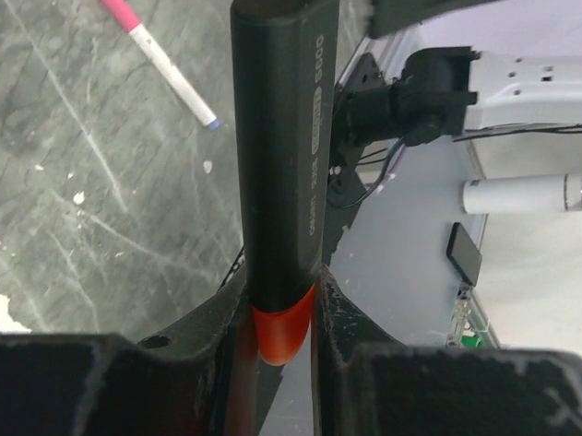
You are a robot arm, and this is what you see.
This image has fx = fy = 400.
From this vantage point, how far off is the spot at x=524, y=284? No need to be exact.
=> 157 centimetres, roughly.
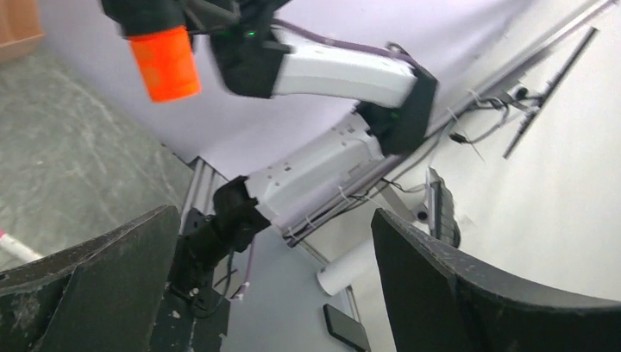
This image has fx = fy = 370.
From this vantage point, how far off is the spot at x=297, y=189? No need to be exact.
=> 53 centimetres, roughly.
